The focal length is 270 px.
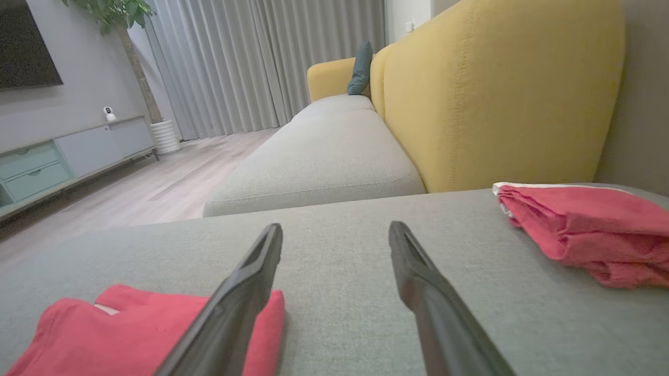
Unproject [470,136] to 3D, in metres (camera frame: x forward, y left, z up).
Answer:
(0.505, -0.252, 0.096)

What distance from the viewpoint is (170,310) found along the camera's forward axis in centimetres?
21.9

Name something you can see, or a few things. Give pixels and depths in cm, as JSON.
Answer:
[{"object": "red garment", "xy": [131, 335], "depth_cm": 17.8}]

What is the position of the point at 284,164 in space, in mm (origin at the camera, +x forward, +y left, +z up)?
(729, 134, 62)

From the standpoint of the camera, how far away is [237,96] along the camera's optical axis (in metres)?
3.739

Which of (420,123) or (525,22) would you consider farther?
(420,123)

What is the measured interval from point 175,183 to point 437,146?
206.7 centimetres

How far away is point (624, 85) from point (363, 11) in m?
3.430

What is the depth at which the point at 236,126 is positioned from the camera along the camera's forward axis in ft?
12.815

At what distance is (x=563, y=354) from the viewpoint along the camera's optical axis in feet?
0.543

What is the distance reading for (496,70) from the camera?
17.98 inches

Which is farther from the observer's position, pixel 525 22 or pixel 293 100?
pixel 293 100

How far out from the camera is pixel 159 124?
3121mm

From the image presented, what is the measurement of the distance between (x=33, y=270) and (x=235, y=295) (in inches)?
22.03

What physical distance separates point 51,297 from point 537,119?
0.774 metres

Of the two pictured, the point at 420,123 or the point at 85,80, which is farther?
the point at 85,80

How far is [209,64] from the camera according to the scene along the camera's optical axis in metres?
3.590

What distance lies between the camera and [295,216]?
0.416 meters
